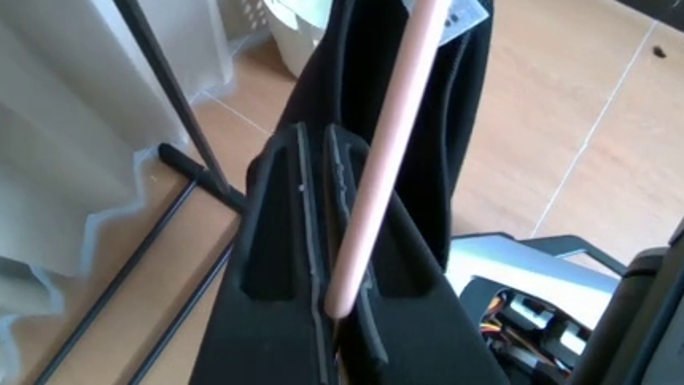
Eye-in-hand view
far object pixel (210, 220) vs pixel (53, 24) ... pixel (210, 220)
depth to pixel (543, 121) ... 131.8 cm
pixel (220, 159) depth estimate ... 124.1 cm
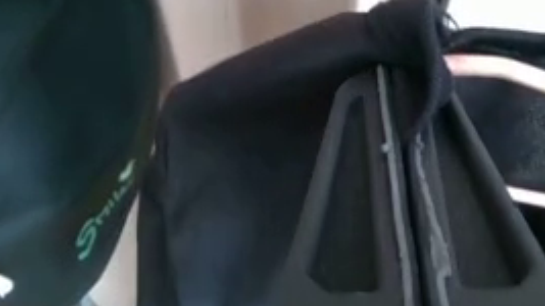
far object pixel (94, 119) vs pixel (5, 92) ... pixel (94, 119)
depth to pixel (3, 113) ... 41.9 cm
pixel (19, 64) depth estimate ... 40.7 cm
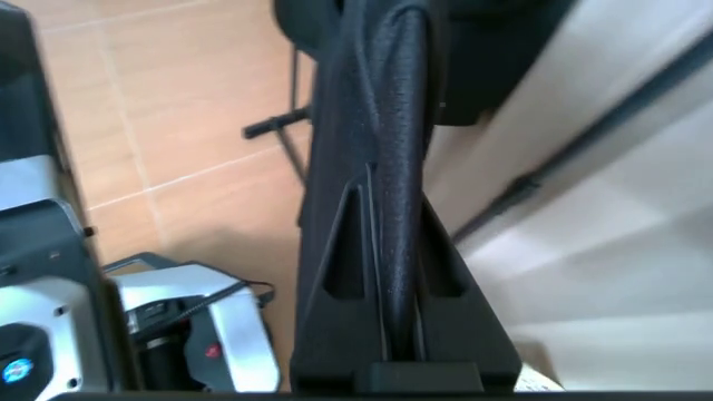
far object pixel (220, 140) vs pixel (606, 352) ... pixel (220, 140)
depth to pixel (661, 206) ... 47.7 cm
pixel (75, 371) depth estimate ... 28.9 cm
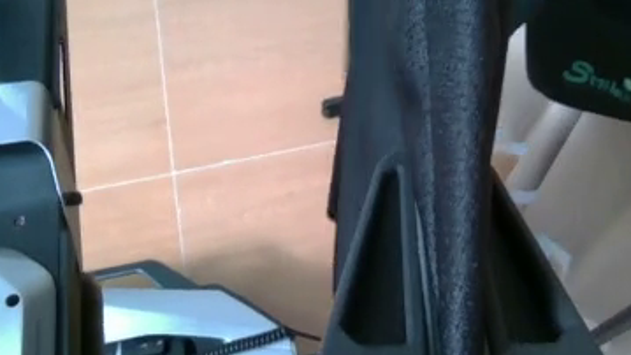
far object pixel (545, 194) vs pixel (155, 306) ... pixel (545, 194)
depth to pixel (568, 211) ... 111.4 cm
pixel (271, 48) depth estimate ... 148.1 cm
